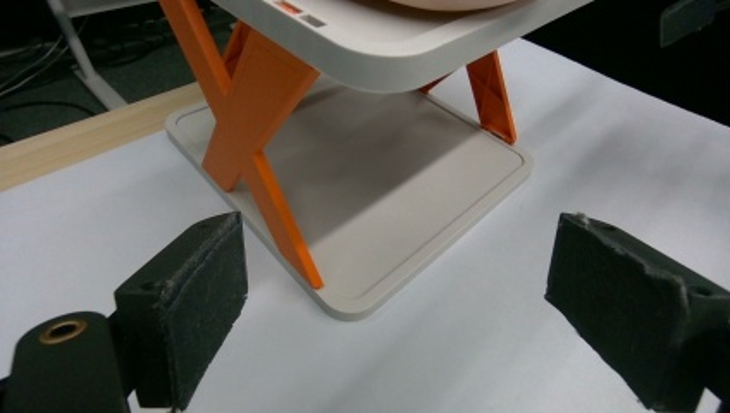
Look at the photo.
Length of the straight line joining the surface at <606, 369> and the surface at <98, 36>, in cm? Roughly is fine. It's about 229 cm.
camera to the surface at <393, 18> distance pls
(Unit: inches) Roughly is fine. Approximately 5 in.
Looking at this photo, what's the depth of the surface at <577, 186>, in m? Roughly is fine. 0.34 m, roughly.
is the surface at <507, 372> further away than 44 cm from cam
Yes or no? No
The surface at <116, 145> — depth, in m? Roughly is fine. Close to 0.36 m.
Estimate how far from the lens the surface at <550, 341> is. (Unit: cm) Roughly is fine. Around 24 cm.
